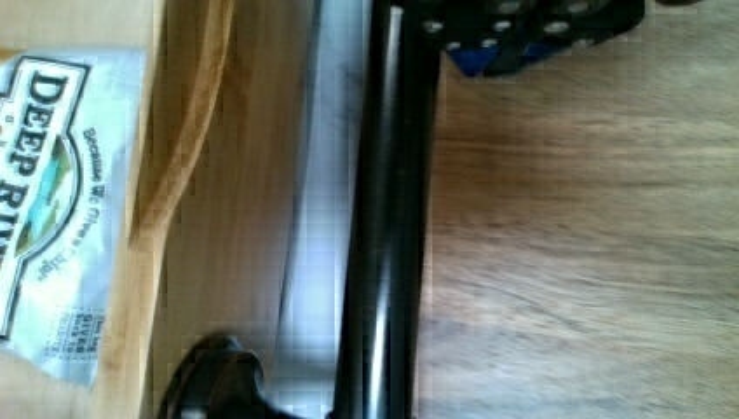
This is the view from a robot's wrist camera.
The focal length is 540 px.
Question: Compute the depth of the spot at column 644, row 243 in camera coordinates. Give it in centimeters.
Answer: 20.1 centimeters

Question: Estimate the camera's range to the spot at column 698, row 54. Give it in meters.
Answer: 0.209 meters

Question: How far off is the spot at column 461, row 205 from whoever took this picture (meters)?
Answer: 0.212 meters

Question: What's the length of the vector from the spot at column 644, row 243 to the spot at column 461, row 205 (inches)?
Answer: 2.7 inches

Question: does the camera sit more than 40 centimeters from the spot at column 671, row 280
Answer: No

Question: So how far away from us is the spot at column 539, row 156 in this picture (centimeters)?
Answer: 21.1 centimeters

